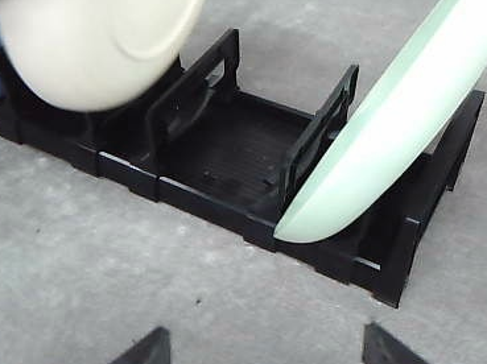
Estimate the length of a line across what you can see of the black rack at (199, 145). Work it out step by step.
Physical span ≈ 13.0 cm
Edges: (163, 201), (237, 30)
Span in pixels = √((237 − 163)² + (201 − 30)²) = 186 px
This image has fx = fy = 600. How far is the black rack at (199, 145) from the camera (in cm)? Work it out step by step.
Distance from the camera = focal length × physical span / span in pixels = 600 × 13.0 / 186 = 41.9 cm
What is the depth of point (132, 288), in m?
0.37
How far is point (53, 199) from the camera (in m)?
0.41
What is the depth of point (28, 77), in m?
0.30
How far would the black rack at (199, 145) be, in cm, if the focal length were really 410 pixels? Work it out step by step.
Distance from the camera = focal length × physical span / span in pixels = 410 × 13.0 / 186 = 28.7 cm
